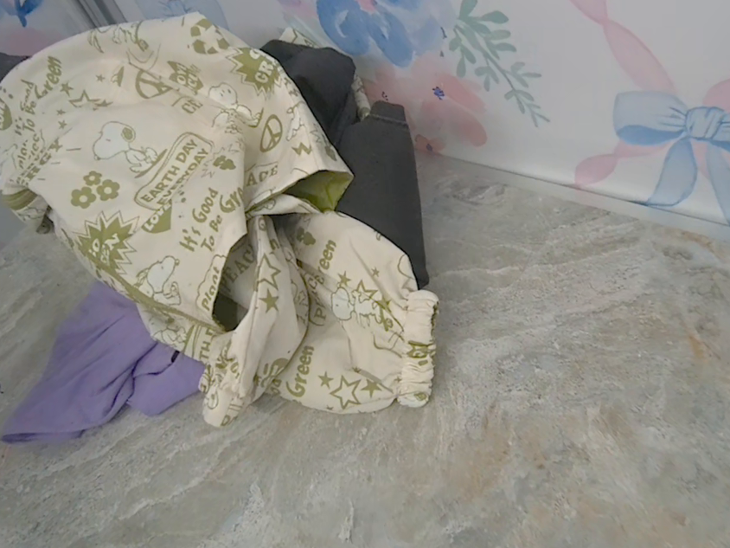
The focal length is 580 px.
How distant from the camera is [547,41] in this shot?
18.11 inches

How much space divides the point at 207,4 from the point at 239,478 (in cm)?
47.6

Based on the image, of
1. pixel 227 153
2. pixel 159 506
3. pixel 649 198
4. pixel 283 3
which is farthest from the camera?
pixel 283 3

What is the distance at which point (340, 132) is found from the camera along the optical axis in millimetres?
510

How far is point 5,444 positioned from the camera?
0.534 meters

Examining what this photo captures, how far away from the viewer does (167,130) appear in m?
0.404

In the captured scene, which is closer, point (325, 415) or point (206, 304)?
point (206, 304)

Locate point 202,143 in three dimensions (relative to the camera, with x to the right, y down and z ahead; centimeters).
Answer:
(-10.3, -7.9, 40.2)

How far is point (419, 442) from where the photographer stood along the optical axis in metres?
0.426

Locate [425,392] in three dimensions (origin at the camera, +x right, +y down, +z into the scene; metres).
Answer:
(0.046, 0.084, 0.430)

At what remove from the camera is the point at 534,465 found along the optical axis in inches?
15.39

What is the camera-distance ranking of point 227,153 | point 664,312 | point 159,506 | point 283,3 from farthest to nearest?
point 283,3 > point 159,506 > point 664,312 > point 227,153

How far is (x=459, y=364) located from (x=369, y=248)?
11.1 cm

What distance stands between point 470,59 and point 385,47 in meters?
0.091

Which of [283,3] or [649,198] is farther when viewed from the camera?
[283,3]

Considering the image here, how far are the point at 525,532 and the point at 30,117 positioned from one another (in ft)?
1.384

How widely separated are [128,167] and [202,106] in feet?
0.199

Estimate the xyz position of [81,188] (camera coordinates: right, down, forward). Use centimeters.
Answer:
(-18.1, -5.1, 40.9)

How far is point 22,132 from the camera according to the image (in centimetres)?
43.1

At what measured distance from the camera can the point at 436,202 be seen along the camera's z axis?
1.841ft

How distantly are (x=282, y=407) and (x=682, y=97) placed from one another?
15.27 inches

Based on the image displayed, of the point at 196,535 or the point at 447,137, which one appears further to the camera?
the point at 447,137

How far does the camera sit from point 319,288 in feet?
1.509
